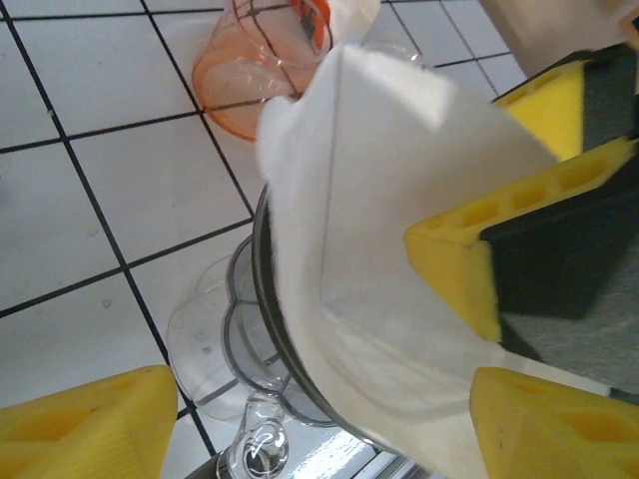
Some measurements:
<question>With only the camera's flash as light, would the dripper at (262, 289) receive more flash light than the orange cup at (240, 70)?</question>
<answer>Yes.</answer>
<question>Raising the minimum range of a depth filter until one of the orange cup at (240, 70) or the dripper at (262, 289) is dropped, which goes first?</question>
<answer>The dripper.</answer>
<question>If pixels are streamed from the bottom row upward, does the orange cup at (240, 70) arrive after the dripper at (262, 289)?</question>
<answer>Yes.</answer>
